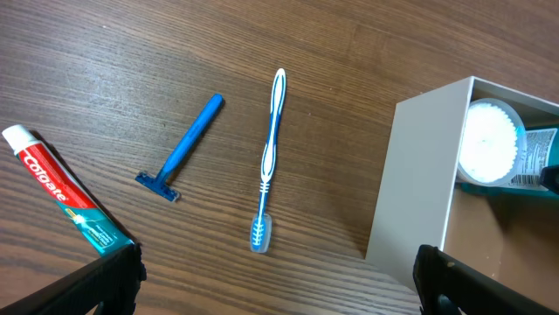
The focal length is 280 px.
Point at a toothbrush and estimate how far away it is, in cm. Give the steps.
Position in the image: (268, 157)
Edges: (258, 252), (277, 70)
Size in pixels = √((277 - 258)² + (252 - 70)²) = 183 px
Actual size ≈ 18.4 cm
Depth = focal length · actual size / size in pixels = 280 · 18.4 / 183 = 28.2 cm
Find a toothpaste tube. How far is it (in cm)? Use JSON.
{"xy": [66, 201], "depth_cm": 24.4}
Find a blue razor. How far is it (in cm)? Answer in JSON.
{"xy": [186, 142], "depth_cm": 26.6}
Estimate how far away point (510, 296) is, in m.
0.061
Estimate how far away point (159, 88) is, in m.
0.278
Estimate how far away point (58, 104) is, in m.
0.261
